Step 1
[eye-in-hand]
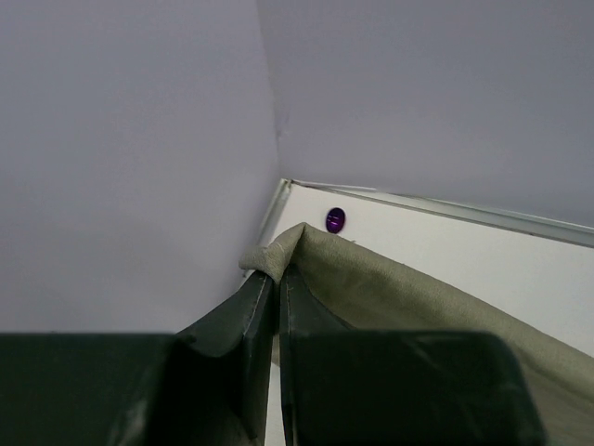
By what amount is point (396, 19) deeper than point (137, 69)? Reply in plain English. Estimated 13.5 cm.
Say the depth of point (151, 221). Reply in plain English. 42.3 cm, roughly.
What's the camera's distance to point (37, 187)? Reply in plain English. Depth: 28.0 cm.
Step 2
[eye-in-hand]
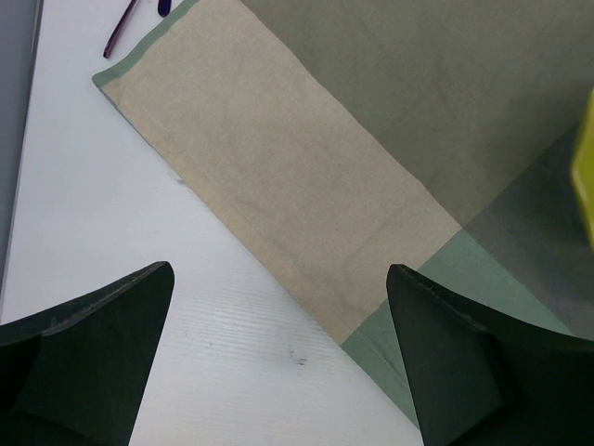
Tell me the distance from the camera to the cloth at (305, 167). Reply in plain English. Around 32.9 cm.
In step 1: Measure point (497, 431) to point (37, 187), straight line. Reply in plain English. It comes to 33.4 cm.
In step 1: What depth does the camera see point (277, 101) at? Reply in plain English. It's about 65.5 cm away.
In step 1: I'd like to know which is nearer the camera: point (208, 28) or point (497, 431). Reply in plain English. The nearer one is point (497, 431).
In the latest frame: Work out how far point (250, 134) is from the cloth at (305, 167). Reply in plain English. approx 5.9 cm
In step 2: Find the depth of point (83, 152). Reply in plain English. Maybe 33.8 cm.
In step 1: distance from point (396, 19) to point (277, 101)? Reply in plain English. Roughly 24.7 cm in a straight line.
